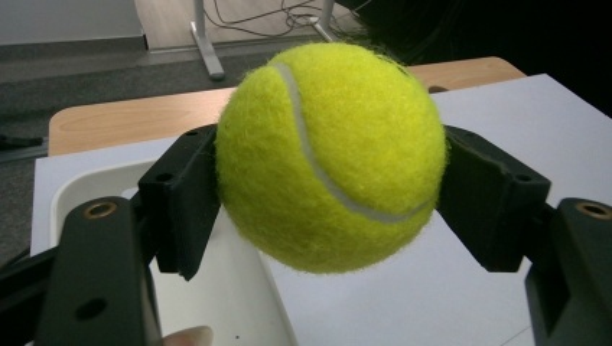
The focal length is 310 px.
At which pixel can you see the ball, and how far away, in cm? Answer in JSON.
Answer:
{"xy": [328, 154], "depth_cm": 7.3}

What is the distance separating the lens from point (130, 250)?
6.1 centimetres

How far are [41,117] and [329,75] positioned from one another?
1.57 meters

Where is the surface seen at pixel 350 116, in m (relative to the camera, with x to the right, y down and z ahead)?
(0.010, -0.013, 0.074)

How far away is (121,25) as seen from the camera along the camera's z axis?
154.6 centimetres

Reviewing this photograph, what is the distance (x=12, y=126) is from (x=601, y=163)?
1.70 meters

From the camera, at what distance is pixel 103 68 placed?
1483 mm

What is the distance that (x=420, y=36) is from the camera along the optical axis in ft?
5.61

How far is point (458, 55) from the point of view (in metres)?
1.52

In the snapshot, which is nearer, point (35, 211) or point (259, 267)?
point (259, 267)

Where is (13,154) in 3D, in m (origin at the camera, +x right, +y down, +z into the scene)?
(-1.010, -0.064, 1.075)

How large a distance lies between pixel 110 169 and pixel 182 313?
0.379ft

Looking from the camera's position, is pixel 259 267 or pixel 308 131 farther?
pixel 259 267

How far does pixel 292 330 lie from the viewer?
0.474 ft

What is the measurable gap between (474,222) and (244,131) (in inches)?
2.71

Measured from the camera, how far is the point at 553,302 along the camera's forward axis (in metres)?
0.07

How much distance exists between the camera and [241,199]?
0.280 feet

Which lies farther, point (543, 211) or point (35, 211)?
point (35, 211)
